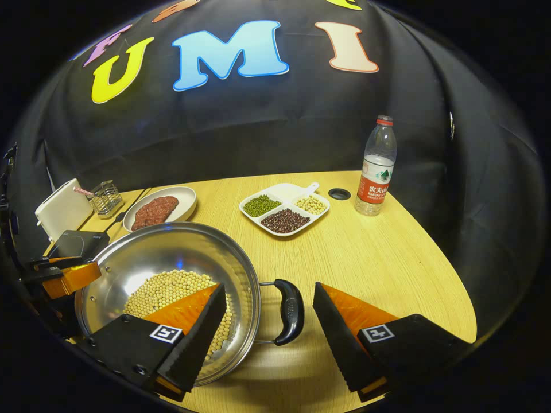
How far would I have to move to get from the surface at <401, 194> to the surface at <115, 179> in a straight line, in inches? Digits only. 45.2
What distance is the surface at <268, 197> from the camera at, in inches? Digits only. 16.5
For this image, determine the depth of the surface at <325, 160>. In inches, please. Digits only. 21.9
